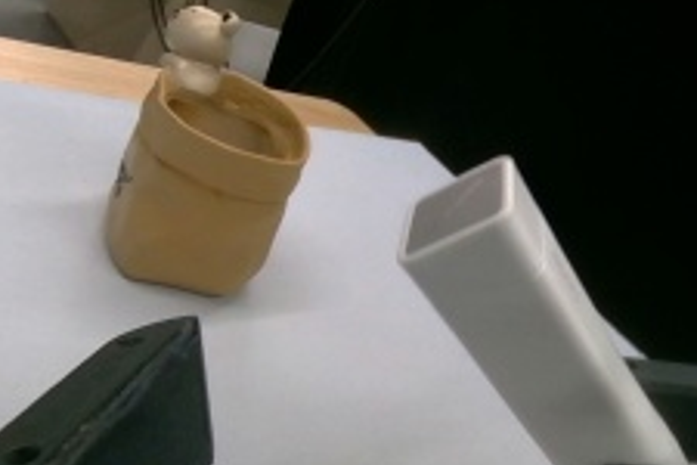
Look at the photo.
Query: Does the width of the tan pot exceed 3.4 inches?
Result: no
Query: How long do you think the tan pot is? Report lengths in inches. Digits only.
Result: 3.9
